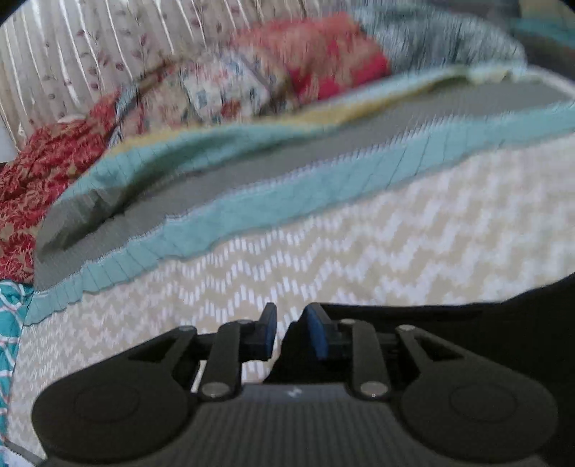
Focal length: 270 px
> Point 360,224 — depth?
[a] 41.1 centimeters
[b] 14.3 centimeters
[c] 24.2 centimeters
[d] 8.5 centimeters
c
> i need the depth for point 332,119
[a] 38.0 centimeters
[b] 78.4 centimeters
a
> Work out how far point 163,200 is from the camera's viewpoint.
[a] 23.7 centimeters
[b] 39.3 centimeters
b
> Camera-to-point 100,156 range?
[a] 32.1 centimeters
[b] 54.5 centimeters
b
> Depth of point 143,43 from the viewer?
[a] 67.2 centimeters
[b] 34.3 centimeters
a
